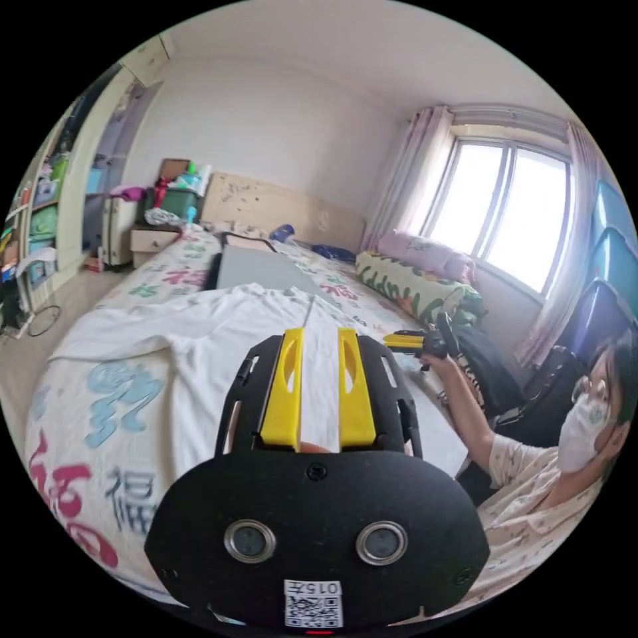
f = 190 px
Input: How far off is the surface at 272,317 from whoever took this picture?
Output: 54.8 centimetres
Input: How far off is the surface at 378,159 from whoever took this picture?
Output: 198.8 centimetres
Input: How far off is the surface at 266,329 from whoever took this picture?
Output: 48.6 centimetres
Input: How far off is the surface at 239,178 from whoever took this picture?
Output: 162.1 centimetres
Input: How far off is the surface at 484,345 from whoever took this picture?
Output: 58.3 centimetres
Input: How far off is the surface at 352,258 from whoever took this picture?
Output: 227.2 centimetres
